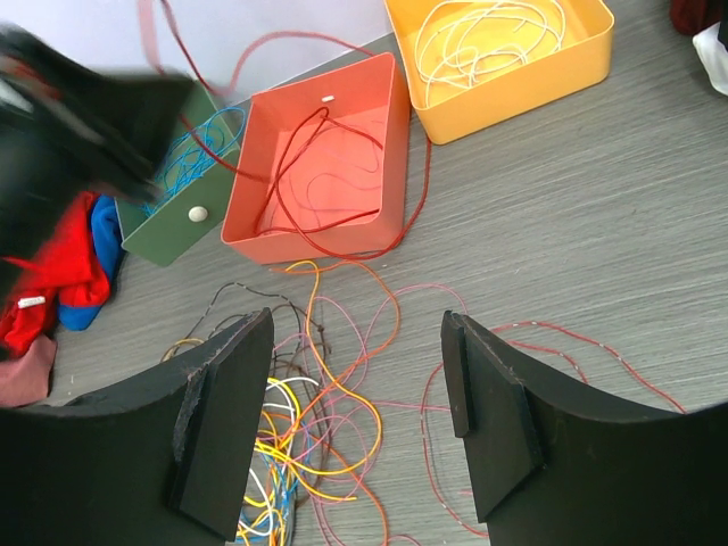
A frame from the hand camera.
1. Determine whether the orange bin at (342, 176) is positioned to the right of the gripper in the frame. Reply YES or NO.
NO
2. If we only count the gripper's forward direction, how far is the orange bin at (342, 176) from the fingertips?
Looks like 12.8 in.
